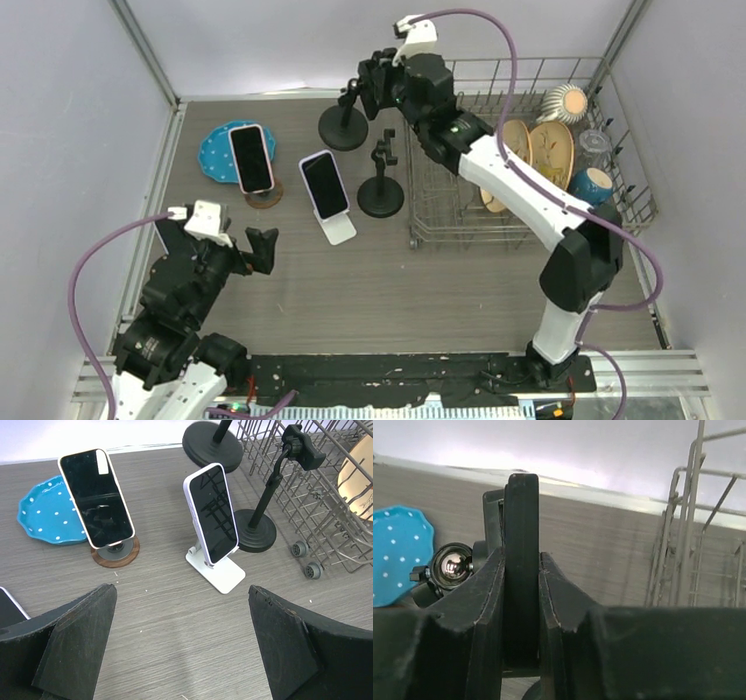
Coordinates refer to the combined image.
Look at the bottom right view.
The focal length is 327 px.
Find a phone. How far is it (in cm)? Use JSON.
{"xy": [521, 537], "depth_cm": 11.6}
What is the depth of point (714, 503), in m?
0.499
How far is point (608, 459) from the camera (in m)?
0.525
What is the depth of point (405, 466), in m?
0.710
